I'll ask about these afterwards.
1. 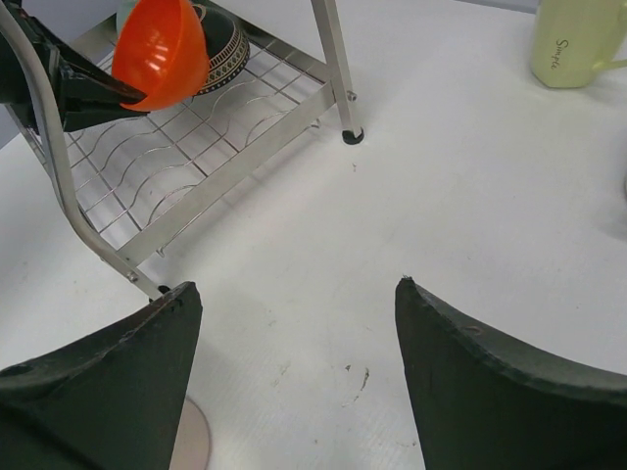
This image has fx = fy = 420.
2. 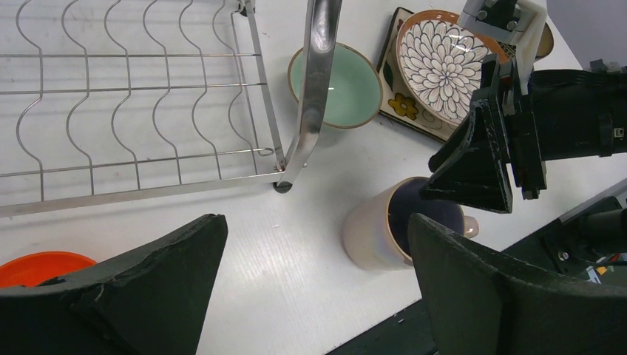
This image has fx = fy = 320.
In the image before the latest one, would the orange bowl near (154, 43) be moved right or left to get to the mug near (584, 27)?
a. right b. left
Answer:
a
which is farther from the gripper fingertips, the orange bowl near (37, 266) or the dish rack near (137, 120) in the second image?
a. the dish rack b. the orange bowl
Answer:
a
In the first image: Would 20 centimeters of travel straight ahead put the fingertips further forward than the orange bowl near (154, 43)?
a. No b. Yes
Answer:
a
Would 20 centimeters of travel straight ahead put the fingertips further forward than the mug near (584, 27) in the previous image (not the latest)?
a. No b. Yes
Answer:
a
